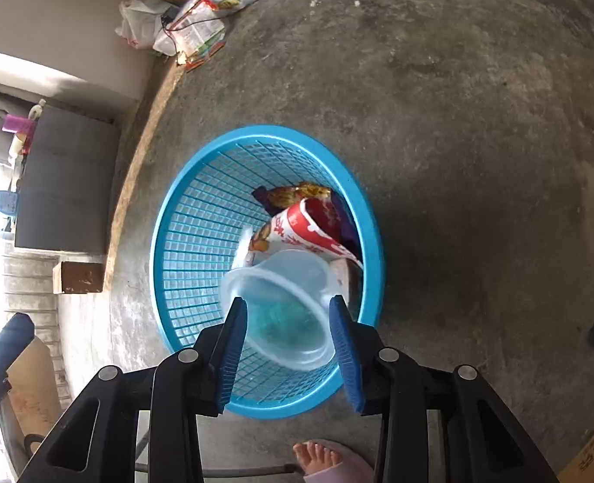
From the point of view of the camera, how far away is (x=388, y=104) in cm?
38.2

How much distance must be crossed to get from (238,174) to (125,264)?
0.679 meters

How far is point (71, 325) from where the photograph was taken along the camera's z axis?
1237 millimetres

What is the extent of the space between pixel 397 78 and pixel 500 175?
0.774ft

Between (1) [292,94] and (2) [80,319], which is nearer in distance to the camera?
(1) [292,94]

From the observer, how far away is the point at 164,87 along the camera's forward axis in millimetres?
773

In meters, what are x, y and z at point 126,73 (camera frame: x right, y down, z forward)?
(-0.700, -0.698, 0.772)

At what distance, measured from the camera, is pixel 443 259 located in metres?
0.331

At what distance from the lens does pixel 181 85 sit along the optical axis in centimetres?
70.5

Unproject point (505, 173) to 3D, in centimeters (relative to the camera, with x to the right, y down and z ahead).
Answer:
(30.0, -9.6, 28.8)

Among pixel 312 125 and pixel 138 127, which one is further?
pixel 138 127

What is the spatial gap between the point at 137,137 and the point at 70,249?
49.7 centimetres

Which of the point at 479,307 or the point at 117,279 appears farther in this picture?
the point at 117,279

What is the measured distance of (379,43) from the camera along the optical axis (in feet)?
1.282

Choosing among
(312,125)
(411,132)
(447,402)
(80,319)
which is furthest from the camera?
(80,319)

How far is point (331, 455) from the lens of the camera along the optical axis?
1.118 ft

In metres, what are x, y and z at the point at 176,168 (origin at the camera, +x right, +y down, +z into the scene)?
(-0.323, -0.198, 0.648)

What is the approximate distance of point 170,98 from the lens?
733 mm

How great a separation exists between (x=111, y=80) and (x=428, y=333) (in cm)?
127.5

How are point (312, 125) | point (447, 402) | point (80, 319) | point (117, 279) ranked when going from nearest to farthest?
point (447, 402)
point (312, 125)
point (117, 279)
point (80, 319)

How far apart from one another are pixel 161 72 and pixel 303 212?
102.0 centimetres

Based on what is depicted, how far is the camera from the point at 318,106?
448 mm

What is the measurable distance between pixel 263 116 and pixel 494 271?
50.3 centimetres
